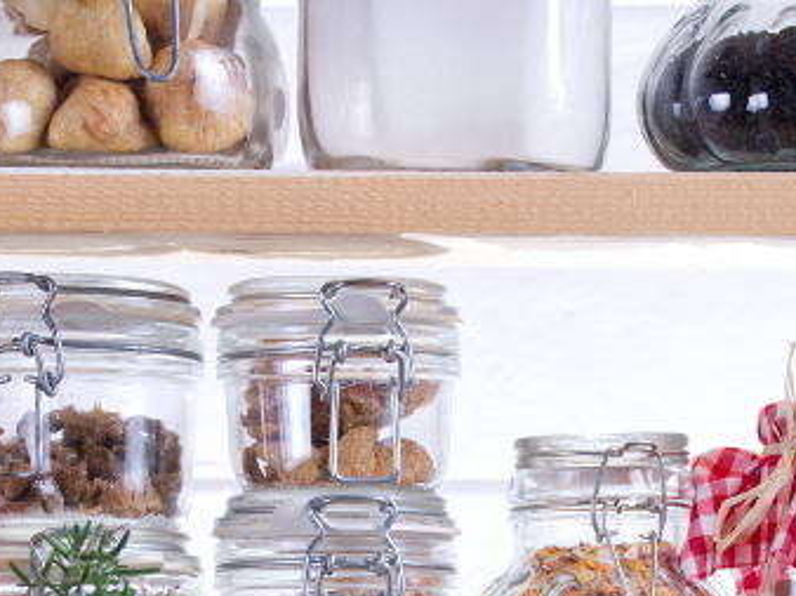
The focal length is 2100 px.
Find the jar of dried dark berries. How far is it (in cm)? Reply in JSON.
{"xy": [83, 399], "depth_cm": 83.8}
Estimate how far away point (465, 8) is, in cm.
78.8
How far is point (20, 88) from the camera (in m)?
0.78
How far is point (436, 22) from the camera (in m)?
0.79
